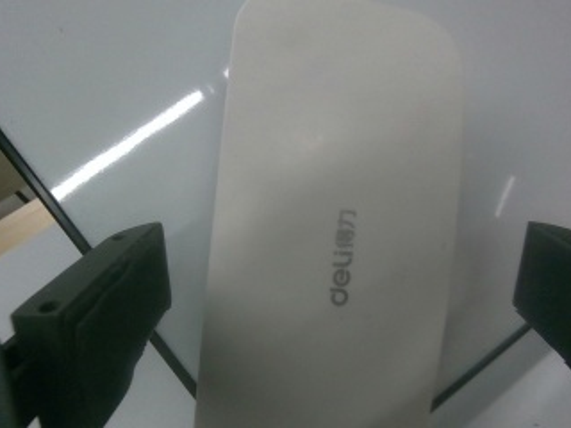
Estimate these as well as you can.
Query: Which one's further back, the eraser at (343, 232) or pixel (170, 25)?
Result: pixel (170, 25)
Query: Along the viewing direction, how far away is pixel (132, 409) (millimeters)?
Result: 197 millimeters
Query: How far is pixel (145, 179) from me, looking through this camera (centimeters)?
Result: 11.1 centimeters
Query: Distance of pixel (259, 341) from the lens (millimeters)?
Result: 89 millimeters
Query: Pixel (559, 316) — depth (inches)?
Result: 3.0 inches
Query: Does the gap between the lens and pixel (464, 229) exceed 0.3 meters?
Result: no
